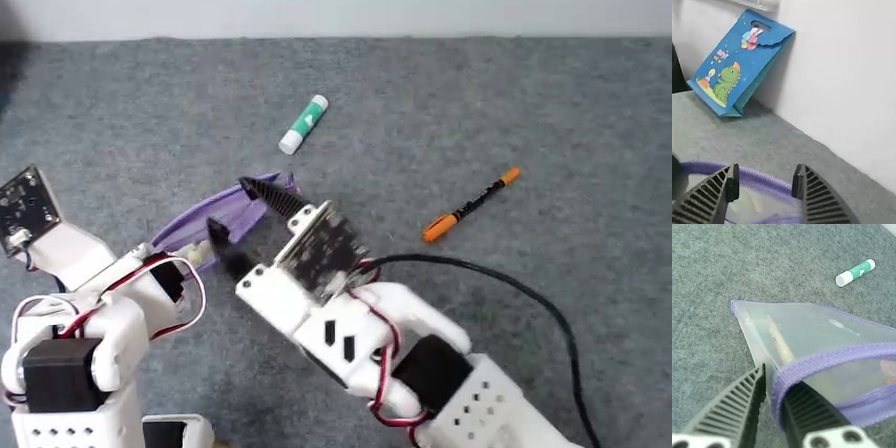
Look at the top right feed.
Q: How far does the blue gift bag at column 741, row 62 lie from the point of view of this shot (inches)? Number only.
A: 23.0
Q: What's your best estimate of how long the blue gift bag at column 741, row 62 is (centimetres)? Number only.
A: 25.9
